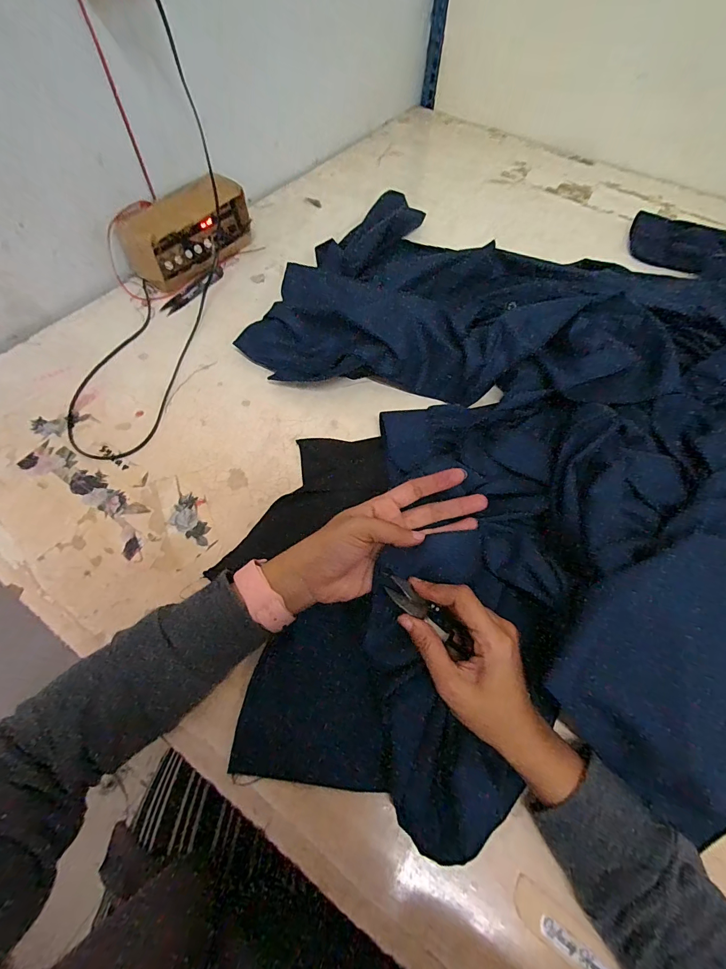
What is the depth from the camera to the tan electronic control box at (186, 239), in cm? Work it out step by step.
Edges: (127, 263), (246, 201)
True size across the view ≈ 19.8 cm
Size in pixels = √((246 − 127)² + (263 − 201)²) = 134 px
Focal length ≈ 380 px
Distance from the camera = focal length × true size / size in pixels = 380 × 19.8 / 134 = 56.1 cm
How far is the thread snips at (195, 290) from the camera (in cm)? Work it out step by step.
Edges: (163, 312), (222, 268)
True size across the view ≈ 10.8 cm
Size in pixels = √((222 − 163)² + (312 − 268)²) = 74 px
Distance from the camera = focal length × true size / size in pixels = 380 × 10.8 / 74 = 55.5 cm
